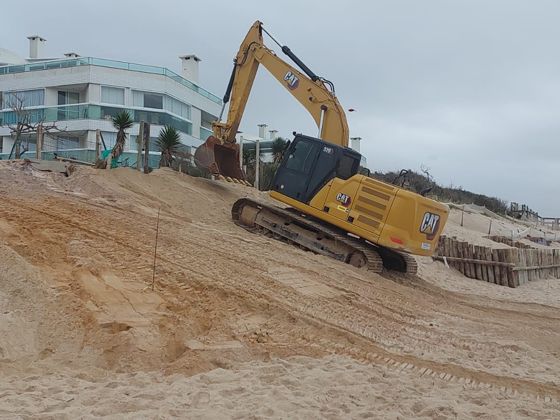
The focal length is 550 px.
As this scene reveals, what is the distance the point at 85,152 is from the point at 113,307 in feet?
47.1

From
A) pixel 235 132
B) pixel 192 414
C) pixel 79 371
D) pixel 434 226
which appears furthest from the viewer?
pixel 235 132

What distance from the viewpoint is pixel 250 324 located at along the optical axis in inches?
267

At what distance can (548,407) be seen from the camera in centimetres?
495

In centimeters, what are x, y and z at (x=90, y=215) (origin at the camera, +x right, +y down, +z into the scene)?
(-346, 11, 999)

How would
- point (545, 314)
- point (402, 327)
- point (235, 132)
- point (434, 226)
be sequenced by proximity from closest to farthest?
1. point (402, 327)
2. point (545, 314)
3. point (434, 226)
4. point (235, 132)

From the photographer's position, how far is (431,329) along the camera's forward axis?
7744 millimetres

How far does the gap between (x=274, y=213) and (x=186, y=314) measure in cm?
579

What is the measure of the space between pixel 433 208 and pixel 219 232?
434 cm

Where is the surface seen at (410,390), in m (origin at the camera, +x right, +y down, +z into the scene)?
(1.22, 1.68, 5.16)

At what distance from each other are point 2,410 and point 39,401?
31cm

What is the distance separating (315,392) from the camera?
4922 mm

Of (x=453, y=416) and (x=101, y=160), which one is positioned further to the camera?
(x=101, y=160)

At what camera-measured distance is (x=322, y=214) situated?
38.5 feet

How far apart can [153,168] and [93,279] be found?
42.1ft

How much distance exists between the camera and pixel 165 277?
775 cm

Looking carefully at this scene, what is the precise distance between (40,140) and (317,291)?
9216 millimetres

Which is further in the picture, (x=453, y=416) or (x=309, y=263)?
(x=309, y=263)

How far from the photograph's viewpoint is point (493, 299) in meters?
10.9

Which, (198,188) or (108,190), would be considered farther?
(198,188)

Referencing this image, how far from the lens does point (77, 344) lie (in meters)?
5.64

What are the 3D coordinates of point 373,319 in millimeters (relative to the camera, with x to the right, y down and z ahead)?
(1324, 1556, 7804)

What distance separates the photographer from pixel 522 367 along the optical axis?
615cm
